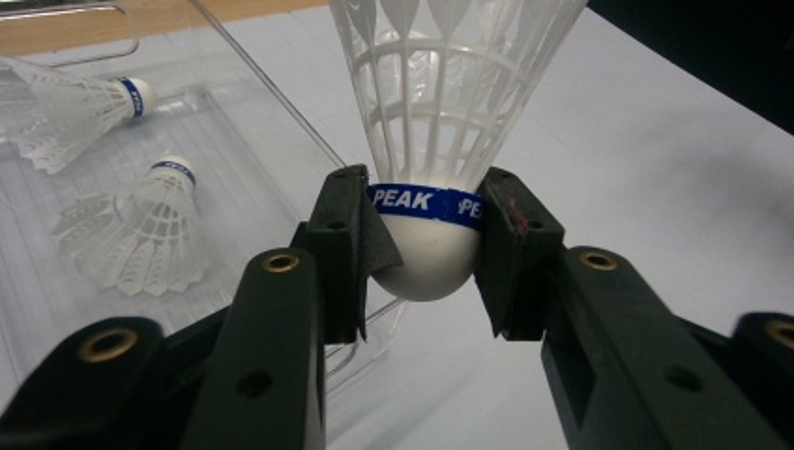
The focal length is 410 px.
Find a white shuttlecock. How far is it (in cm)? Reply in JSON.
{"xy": [62, 107], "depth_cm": 22.2}
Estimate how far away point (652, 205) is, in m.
0.347
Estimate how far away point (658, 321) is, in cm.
6.2
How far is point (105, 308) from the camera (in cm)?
20.5
